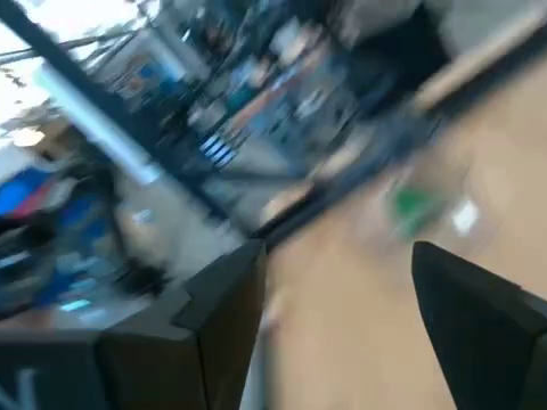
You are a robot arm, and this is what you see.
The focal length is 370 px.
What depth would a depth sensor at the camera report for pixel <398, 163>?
659 millimeters
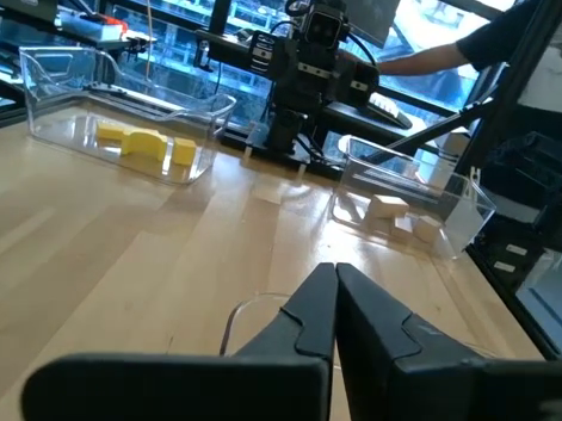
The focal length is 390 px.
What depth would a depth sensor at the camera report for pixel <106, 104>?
552 millimeters
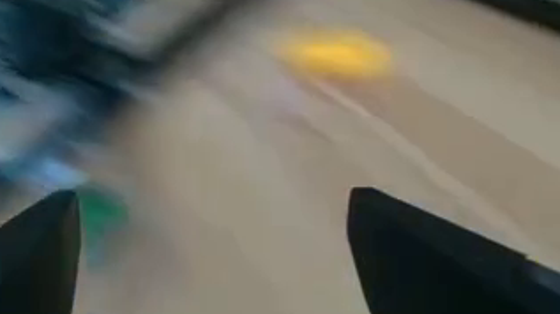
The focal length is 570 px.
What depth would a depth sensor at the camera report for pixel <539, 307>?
69 millimeters
